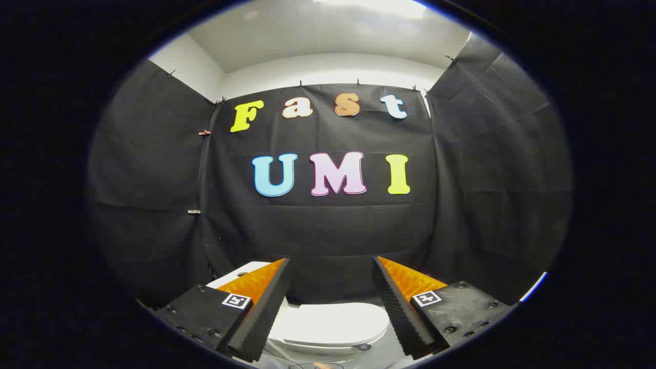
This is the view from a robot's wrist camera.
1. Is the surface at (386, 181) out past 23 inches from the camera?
yes
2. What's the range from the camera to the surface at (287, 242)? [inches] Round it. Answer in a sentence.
As far as I can tell, the surface at (287, 242) is 37 inches from the camera.
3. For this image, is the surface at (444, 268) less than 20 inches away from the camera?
no
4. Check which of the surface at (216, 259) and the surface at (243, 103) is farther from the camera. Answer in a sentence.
Between the surface at (243, 103) and the surface at (216, 259), the one that lies farther from the camera is the surface at (243, 103).
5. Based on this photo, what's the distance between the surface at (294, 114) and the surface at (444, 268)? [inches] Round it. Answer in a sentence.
The 3D distance between the surface at (294, 114) and the surface at (444, 268) comes to 68 inches.
